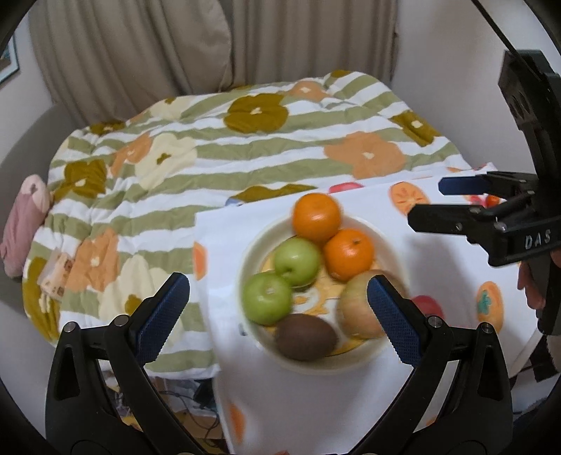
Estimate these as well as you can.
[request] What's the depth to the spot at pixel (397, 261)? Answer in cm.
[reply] 22.8
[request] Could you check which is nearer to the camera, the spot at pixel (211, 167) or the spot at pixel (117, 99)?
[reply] spot at pixel (211, 167)
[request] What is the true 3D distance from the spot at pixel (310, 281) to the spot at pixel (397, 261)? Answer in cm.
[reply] 11.0
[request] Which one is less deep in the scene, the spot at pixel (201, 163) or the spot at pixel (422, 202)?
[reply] spot at pixel (422, 202)
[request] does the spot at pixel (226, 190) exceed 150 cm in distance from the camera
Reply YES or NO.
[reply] NO
